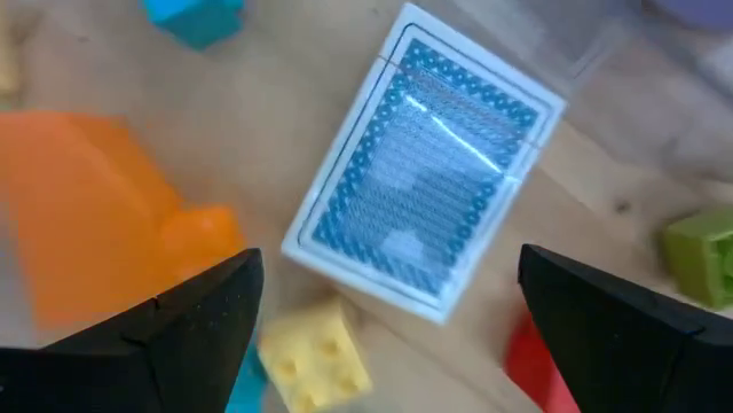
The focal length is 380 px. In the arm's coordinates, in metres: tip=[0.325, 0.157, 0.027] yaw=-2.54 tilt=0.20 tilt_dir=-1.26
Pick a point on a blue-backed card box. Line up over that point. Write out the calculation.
Blue-backed card box: at (424, 188)
Going straight down, the gripper lands at: (389, 242)
Gap right in the image ≈ 0.013 m
Gap up in the image ≈ 0.020 m
Image right, in the arm's axes = (cos(yaw), sin(yaw)) = (cos(-2.54), sin(-2.54)) = (-0.824, -0.566)
Image up, in the arm's axes = (-sin(yaw), cos(yaw)) = (0.566, -0.824)
Move = gap right * image right + gap up * image up = 0.013 * (-0.824, -0.566) + 0.020 * (0.566, -0.824) = (0.001, -0.024) m
New position = tip + move = (0.325, 0.157) + (0.001, -0.024) = (0.326, 0.133) m
Length of the move = sqrt(0.001^2 + (-0.024)^2) = 0.024 m
Lined up to begin with (within 0.02 m)? 0.024 >= 0.02, so no
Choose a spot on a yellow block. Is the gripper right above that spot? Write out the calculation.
Yellow block: at (309, 361)
Going straight down, the gripper lands at: (389, 242)
Gap right in the image ≈ -0.030 m
Gap up in the image ≈ -0.041 m
Image right, in the arm's axes = (cos(yaw), sin(yaw)) = (cos(-2.54), sin(-2.54)) = (-0.824, -0.566)
Image up, in the arm's axes = (-sin(yaw), cos(yaw)) = (0.566, -0.824)
Move = gap right * image right + gap up * image up = -0.030 * (-0.824, -0.566) + (-0.041) * (0.566, -0.824) = (0.002, 0.051) m
New position = tip + move = (0.325, 0.157) + (0.002, 0.051) = (0.327, 0.208) m
Length of the move = sqrt(0.002^2 + 0.051^2) = 0.051 m
Lined up (within 0.02 m)? 0.051 >= 0.02, so no
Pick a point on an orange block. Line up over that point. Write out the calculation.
Orange block: at (93, 230)
Going straight down, the gripper lands at: (389, 242)
Gap right in the image ≈ -0.091 m
Gap up in the image ≈ 0.010 m
Image right, in the arm's axes = (cos(yaw), sin(yaw)) = (cos(-2.54), sin(-2.54)) = (-0.824, -0.566)
Image up, in the arm's axes = (-sin(yaw), cos(yaw)) = (0.566, -0.824)
Move = gap right * image right + gap up * image up = -0.091 * (-0.824, -0.566) + 0.010 * (0.566, -0.824) = (0.081, 0.043) m
New position = tip + move = (0.325, 0.157) + (0.081, 0.043) = (0.406, 0.200) m
Length of the move = sqrt(0.081^2 + 0.043^2) = 0.092 m
Lined up to begin with (within 0.02 m)? 0.092 >= 0.02, so no
